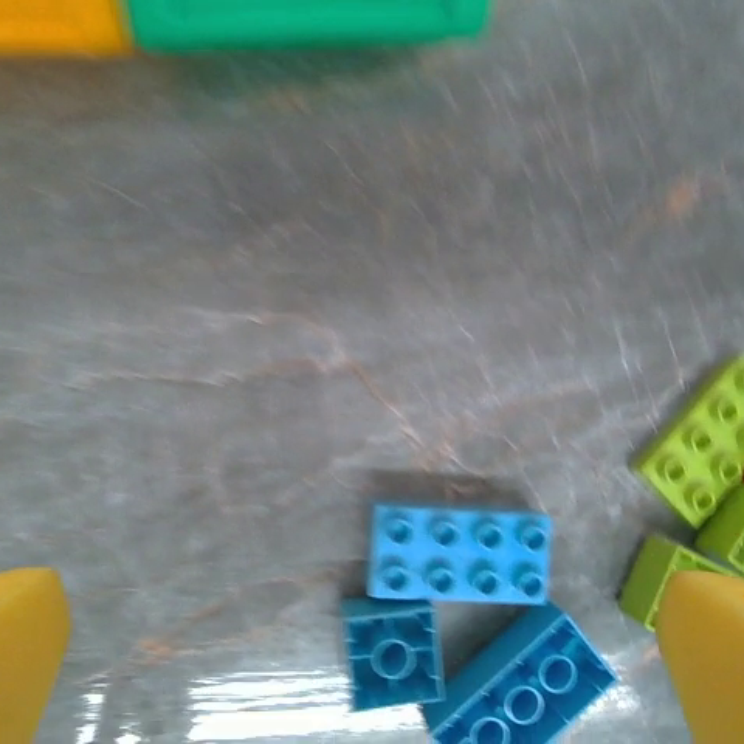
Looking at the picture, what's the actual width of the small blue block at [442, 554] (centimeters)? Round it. 3 centimeters
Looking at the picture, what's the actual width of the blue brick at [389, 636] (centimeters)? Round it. 3 centimeters
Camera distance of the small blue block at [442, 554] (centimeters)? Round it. 21 centimeters
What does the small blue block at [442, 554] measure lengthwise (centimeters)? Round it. 6 centimeters
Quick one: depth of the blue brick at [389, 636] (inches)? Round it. 8 inches
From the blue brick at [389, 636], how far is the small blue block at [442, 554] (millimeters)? 33 millimeters
